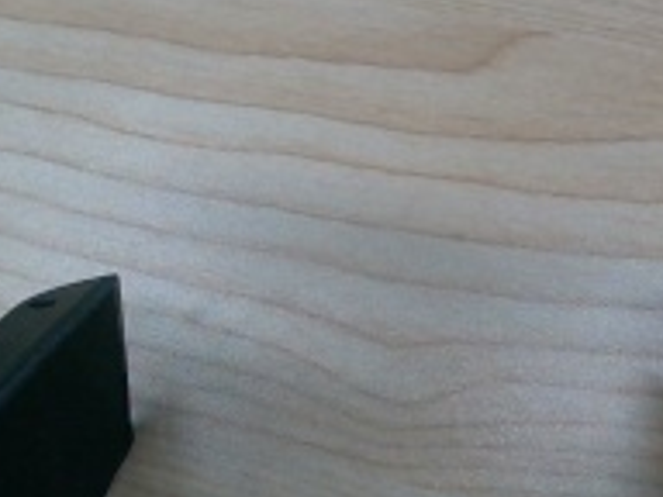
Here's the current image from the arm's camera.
Estimate the distance from the camera to the surface at (x=46, y=391).
Answer: The depth is 2.9 in.
Let me know whether the surface at (x=440, y=433) is farther from the camera than 7.1 in. (Y/N)
Answer: N
Distance from camera: which is greater, the surface at (x=612, y=88) or the surface at (x=447, y=453)?
Answer: The surface at (x=612, y=88) is further away.
How far does the camera sit from the surface at (x=32, y=377)?
Answer: The surface at (x=32, y=377) sits about 2.8 in away.
From the viewpoint of this shot, is the surface at (x=202, y=181) under 3 in away? (Y/N)
Answer: N
